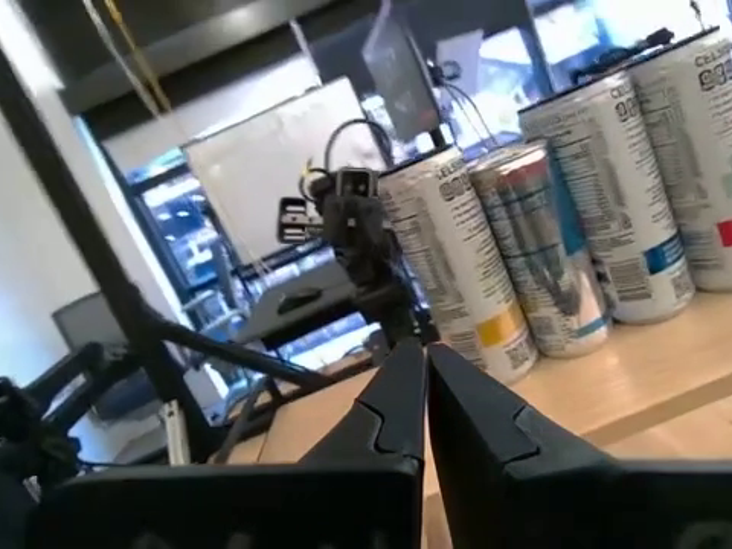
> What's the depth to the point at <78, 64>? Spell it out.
Three hundred fifty-five centimetres
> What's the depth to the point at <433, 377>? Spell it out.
Nine centimetres
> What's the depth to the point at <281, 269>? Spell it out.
Three hundred fifty-two centimetres
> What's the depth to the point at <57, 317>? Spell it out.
Three hundred twenty-two centimetres
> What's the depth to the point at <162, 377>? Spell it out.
Seventy-seven centimetres
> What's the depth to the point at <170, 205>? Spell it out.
Three hundred seventy-three centimetres
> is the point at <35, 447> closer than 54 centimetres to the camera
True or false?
False
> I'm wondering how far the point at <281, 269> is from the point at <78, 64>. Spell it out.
Two hundred three centimetres
